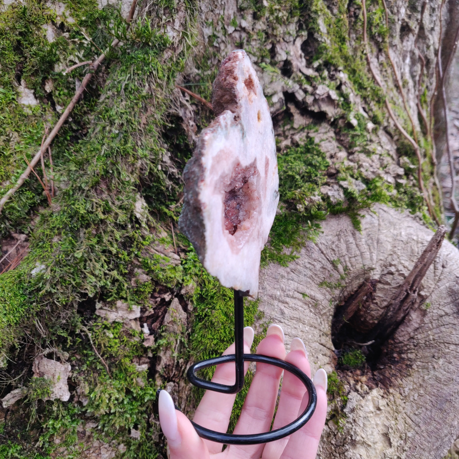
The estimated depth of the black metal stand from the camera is 0.212 m.
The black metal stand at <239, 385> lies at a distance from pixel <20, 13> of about 0.331 m.
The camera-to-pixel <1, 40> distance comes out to 0.269 m.
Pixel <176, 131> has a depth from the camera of 0.299 m.
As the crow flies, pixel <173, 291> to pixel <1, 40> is 0.243 m.
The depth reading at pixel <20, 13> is 0.273 m.
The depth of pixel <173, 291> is 0.270 m.
